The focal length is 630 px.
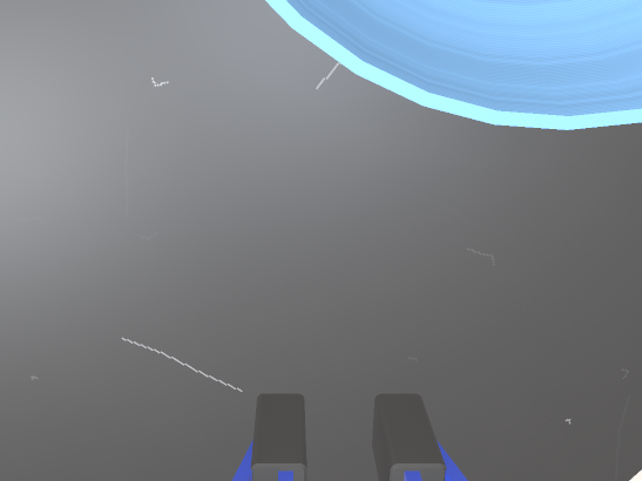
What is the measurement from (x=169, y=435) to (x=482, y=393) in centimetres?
11.1

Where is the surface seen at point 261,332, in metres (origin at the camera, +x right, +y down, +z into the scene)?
(-0.020, 0.031, 0.209)

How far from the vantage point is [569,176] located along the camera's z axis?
198 mm

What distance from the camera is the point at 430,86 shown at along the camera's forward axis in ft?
0.46

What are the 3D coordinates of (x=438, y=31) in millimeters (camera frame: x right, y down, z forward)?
(28, -51, 155)

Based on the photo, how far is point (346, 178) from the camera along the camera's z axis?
0.19 m

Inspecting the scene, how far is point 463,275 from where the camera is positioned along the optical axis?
8.13 inches

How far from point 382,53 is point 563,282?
110mm

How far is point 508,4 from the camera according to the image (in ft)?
0.54

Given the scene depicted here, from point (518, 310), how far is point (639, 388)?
55 mm

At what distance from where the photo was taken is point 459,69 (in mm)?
148

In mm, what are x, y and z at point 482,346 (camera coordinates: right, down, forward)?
(55, 36, 215)

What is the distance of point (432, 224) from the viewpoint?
200 mm

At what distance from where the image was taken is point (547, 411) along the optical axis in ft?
0.74

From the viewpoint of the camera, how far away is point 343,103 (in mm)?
187
